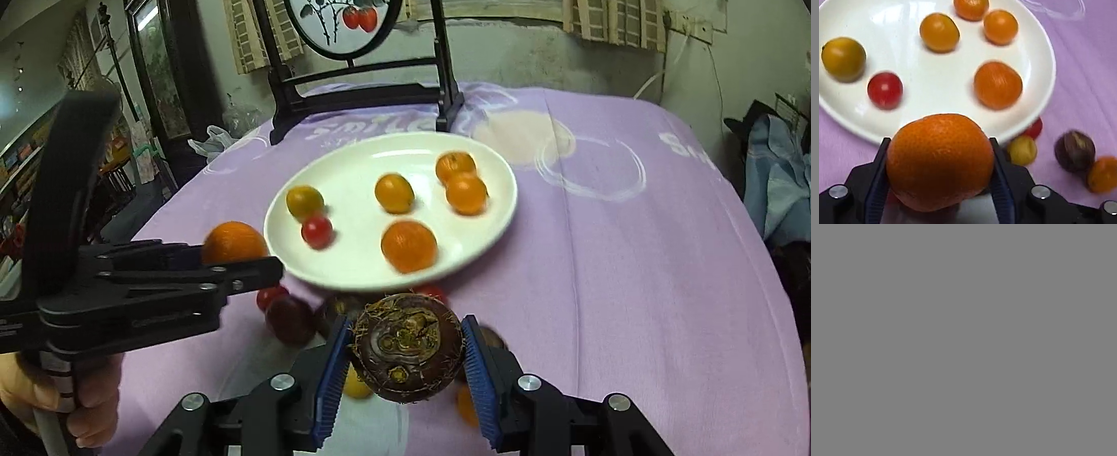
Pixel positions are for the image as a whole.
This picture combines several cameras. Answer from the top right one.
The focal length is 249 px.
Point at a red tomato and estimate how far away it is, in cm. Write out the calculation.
Position in the image: (884, 89)
Edge pixels: (885, 72), (885, 110)
Apparent size = 110 − 72 = 38 px
Physical size ≈ 3.1 cm
Depth = focal length × physical size ÷ apparent size = 249 × 3.1 ÷ 38 = 20.3 cm
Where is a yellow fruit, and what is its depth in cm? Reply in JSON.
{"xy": [1021, 149], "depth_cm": 18.7}
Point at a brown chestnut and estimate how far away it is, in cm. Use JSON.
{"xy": [1074, 151], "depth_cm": 19.2}
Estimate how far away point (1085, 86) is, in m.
0.26
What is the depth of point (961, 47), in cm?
26.8
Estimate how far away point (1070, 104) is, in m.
0.25
